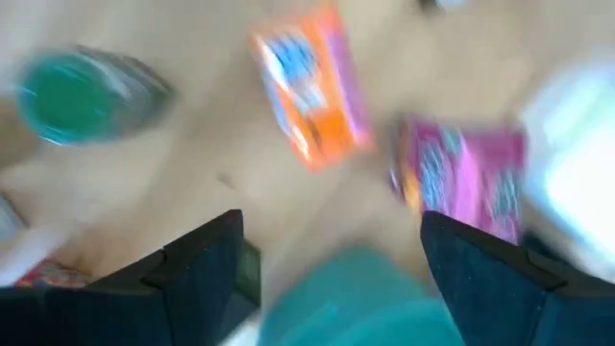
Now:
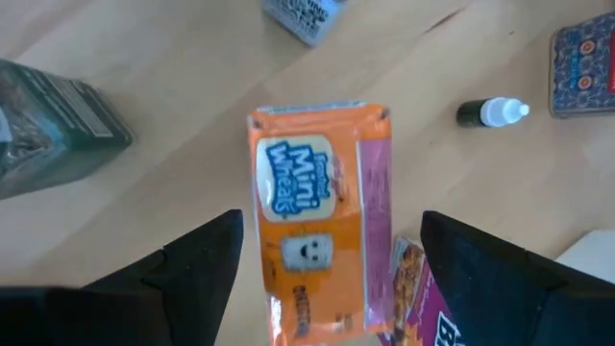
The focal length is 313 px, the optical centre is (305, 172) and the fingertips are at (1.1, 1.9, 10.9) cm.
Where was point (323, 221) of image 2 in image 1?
[315, 83]
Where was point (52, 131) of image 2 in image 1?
[142, 89]
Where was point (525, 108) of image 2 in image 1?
out of view
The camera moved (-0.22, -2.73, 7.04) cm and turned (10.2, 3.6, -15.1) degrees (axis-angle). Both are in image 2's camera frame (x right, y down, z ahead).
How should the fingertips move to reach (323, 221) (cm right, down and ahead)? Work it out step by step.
In image 1: (315, 83)
Lens distortion: small
Corrected for the turn = (315, 83) rotated by (-10.2, -3.6, 15.1) degrees = (310, 143)
Disparity in y = 143 - 221 = -78 px
Pixels from centre = 143 - 172 = -29 px
Depth = (focal length × move down - pixels from centre × move ahead) / disparity = (313 × (-2.73) - (-29) × 7.04) / (-78) = (-854.49 - (-204.16)) / (-78) = -650.33 / (-78) = 8.3 cm
Right of the camera = (x - centre x) × depth / focal length = (323 - 305) × 8.3 / 313 = 0.5 cm
Down from the camera = (y - centre y) × depth / focal length = (221 - 172) × 8.3 / 313 = 1.3 cm
Offset = (right, down, depth) - fingertips = (0.5, 1.3, 8.3) - (1.1, 1.9, 10.9) = (-0.6, -0.6, -2.6) cm
Would the fingertips close on that exact spot? maybe
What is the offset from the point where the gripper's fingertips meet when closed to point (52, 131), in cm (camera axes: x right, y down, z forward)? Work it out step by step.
In image 1: (142, 89)
Lens distortion: small
Corrected for the turn = (142, 89) rotated by (-10.2, -3.6, 15.1) degrees = (144, 103)
Disparity in x = 144 - 52 = 92 px
Pixels from centre = 144 - 305 = -161 px
Depth = (focal length × move right - pixels from centre × move ahead) / disparity = (313 × (-0.22) - (-161) × 7.04) / 92 = (-68.86 - (-1133.44)) / 92 = 1064.58 / 92 = 11.6 cm
Right of the camera = (x - centre x) × depth / focal length = (52 - 305) × 11.6 / 313 = -9.4 cm
Down from the camera = (y - centre y) × depth / focal length = (131 - 172) × 11.6 / 313 = -1.5 cm
Offset = (right, down, depth) - fingertips = (-9.4, -1.5, 11.6) - (1.1, 1.9, 10.9) = (-10.5, -3.4, 0.7) cm
Would the fingertips close on that exact spot? no
